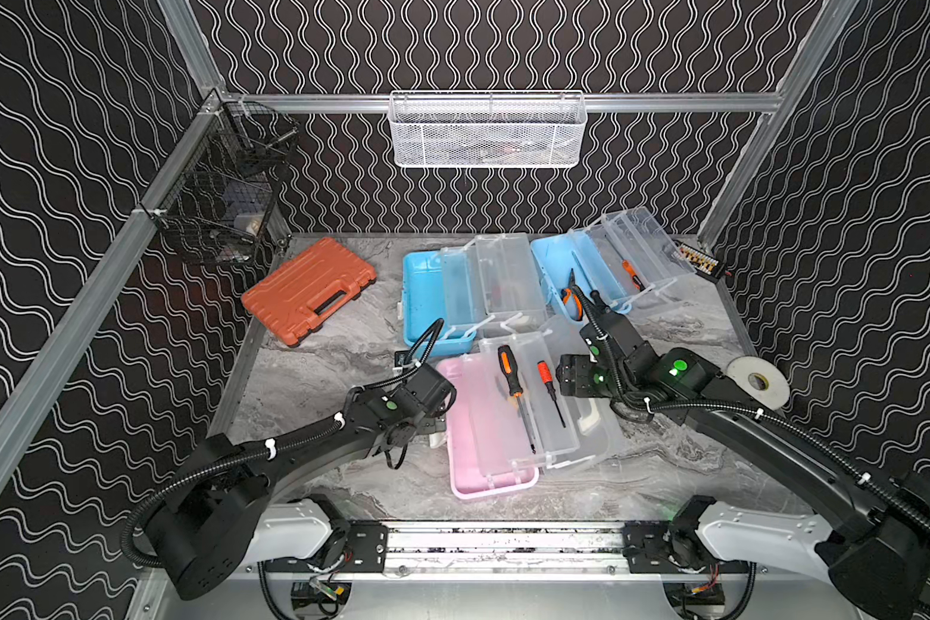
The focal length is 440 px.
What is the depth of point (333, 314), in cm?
104.7
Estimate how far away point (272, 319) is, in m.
0.992
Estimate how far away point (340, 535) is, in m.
0.666
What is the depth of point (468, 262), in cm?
107.7
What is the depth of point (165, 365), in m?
0.802
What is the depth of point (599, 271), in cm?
109.3
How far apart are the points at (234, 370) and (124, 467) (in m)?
0.335
